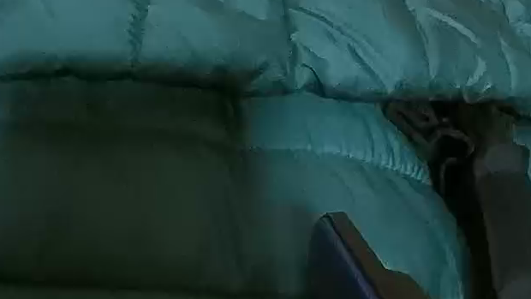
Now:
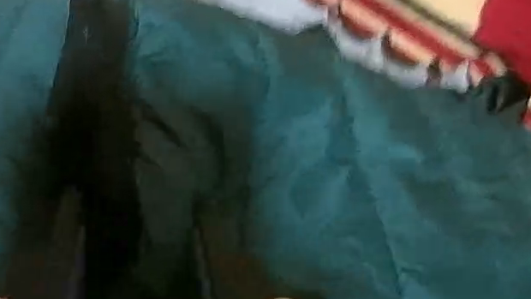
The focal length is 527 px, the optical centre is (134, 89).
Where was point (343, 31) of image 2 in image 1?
out of view
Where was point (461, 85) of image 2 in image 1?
out of view
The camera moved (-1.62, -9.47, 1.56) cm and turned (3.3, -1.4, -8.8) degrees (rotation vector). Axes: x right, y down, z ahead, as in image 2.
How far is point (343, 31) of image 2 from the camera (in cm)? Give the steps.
In image 1: out of view, so can't triangulate
Depth ≈ 30.4 cm
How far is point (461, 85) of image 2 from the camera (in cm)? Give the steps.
In image 1: out of view, so can't triangulate
Depth ≈ 31.0 cm
